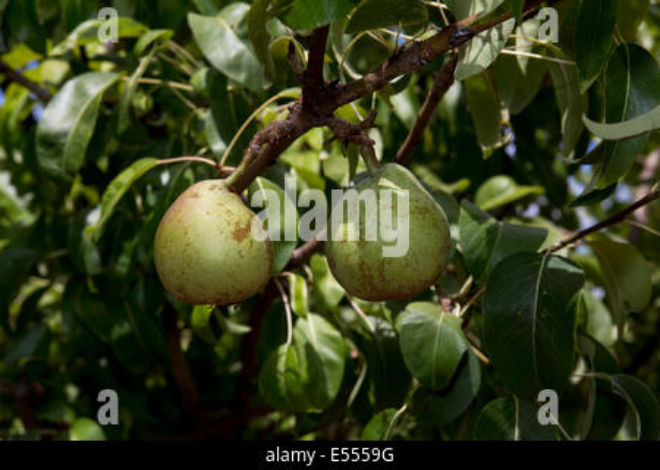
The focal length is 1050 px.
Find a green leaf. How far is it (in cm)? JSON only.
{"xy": [531, 320], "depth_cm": 58.2}
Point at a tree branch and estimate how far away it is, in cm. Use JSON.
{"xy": [427, 110], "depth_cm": 61.2}
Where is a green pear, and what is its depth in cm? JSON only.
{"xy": [370, 253], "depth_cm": 47.2}
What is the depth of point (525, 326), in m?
0.581
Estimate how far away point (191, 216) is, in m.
0.474
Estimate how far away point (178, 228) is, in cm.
47.5
